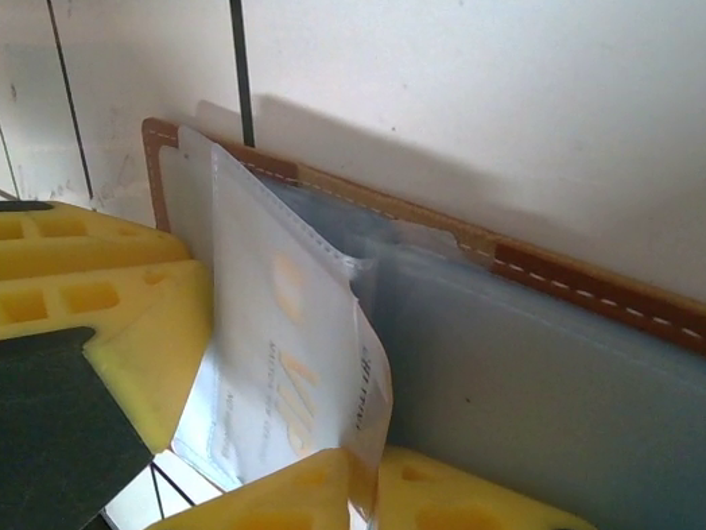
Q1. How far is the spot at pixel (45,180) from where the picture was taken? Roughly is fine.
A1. Approx. 22 cm.

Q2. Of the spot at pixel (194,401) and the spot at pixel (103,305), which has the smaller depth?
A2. The spot at pixel (103,305).

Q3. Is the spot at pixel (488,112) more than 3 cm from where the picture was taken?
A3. Yes.

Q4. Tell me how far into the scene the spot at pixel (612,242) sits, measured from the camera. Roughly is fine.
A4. Approx. 6 cm.

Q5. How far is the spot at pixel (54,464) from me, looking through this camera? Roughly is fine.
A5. Approx. 10 cm.

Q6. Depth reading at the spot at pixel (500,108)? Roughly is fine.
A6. Approx. 7 cm.

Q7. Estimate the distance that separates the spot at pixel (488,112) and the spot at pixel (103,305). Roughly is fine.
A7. Approx. 9 cm.

